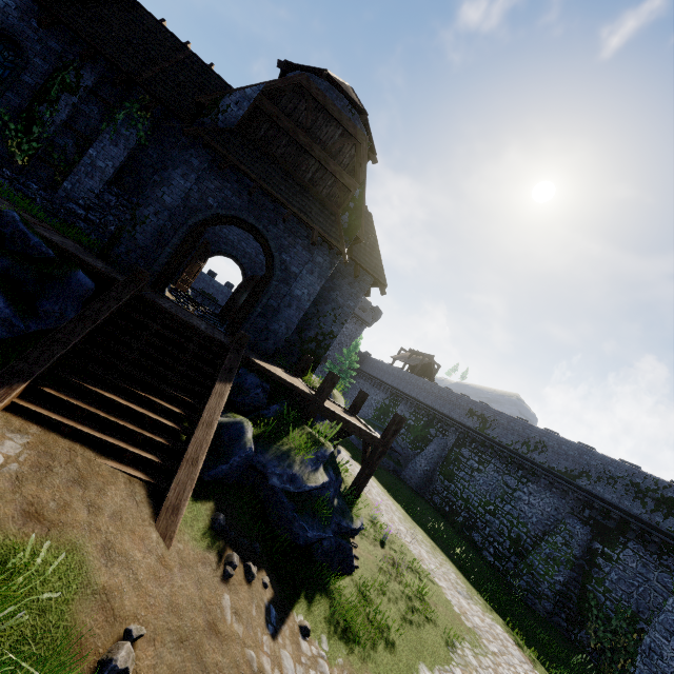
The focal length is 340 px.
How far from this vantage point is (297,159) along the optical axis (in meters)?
12.0

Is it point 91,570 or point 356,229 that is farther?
point 356,229

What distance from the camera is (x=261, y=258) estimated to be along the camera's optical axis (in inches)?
907

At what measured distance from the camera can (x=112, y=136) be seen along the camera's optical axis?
12312 millimetres

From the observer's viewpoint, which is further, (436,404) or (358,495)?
(436,404)

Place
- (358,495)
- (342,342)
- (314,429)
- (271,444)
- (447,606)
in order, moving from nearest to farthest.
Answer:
(271,444)
(314,429)
(358,495)
(447,606)
(342,342)

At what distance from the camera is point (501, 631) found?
44.5 ft

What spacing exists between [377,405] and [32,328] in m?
42.4

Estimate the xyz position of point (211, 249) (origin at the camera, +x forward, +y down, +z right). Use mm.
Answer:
(21766, -5679, -8128)

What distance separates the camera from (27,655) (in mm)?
3045

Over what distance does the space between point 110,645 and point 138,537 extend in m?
1.26

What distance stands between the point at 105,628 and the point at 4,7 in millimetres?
17900

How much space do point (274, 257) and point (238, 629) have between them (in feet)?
32.6

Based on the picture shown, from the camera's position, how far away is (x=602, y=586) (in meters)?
18.9

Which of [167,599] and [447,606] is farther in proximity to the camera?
[447,606]

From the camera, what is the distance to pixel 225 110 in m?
10.9

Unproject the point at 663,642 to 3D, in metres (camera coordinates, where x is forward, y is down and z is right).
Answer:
(13.62, 12.36, 13.21)

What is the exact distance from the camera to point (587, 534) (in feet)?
67.2

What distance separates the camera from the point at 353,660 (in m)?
7.39

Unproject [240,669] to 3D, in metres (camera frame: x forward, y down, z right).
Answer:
(4.86, 4.79, -1.39)

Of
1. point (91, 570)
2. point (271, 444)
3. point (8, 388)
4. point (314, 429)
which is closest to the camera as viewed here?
point (91, 570)

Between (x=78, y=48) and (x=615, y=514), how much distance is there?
3359cm

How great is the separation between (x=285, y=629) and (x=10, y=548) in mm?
5225
